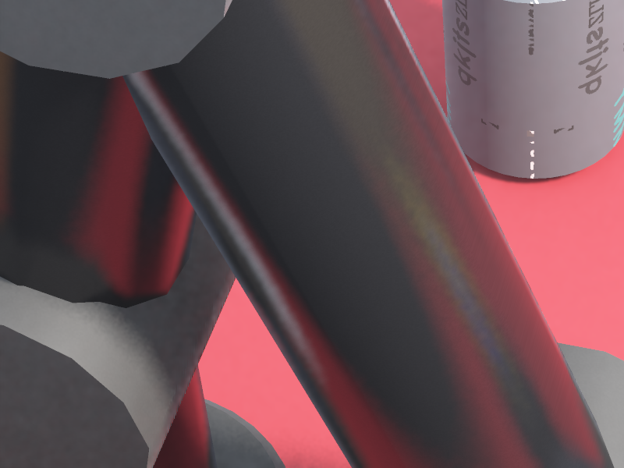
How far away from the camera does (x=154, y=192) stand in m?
0.593

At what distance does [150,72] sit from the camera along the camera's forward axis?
0.534m

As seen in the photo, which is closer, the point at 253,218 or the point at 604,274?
the point at 253,218

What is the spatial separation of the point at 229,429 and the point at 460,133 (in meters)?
0.188

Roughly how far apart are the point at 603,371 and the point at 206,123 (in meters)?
0.204

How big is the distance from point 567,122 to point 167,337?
0.955 feet

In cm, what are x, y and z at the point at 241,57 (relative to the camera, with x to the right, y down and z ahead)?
(-1.7, -4.3, 52.5)

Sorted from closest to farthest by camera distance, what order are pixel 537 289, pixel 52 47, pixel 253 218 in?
pixel 52 47, pixel 253 218, pixel 537 289

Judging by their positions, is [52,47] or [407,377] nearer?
[52,47]

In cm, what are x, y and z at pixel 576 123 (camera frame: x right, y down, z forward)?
(10.8, -4.5, 88.4)

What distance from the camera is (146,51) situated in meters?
0.505

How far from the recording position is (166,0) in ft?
1.609

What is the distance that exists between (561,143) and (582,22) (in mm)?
65

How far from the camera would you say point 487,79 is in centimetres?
87.1

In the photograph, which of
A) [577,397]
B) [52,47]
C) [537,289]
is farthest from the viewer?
[537,289]

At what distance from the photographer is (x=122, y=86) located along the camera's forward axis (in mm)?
550

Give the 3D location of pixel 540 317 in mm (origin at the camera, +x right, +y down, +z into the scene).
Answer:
(67, 24, 631)

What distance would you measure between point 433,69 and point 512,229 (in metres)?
0.102

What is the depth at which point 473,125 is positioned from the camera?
2.947 ft

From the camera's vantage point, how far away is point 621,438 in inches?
26.68

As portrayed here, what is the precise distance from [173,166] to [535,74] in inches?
12.54

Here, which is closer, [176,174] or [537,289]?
[176,174]

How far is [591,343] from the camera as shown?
85.1 cm
